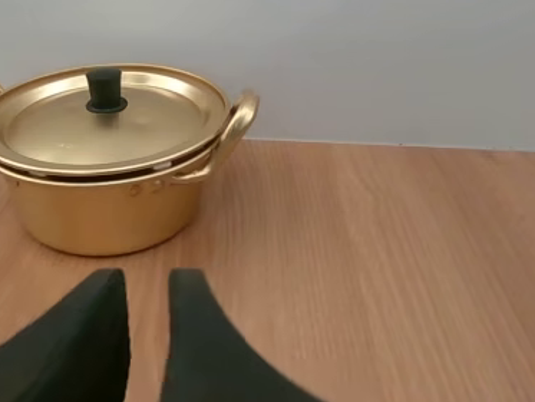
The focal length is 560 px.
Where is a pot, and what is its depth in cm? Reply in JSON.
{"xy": [105, 152], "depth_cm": 32.8}
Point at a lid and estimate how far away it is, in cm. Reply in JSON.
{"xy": [131, 117], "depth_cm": 36.4}
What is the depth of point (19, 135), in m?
0.353
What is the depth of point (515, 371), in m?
0.279
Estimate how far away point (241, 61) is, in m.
0.468
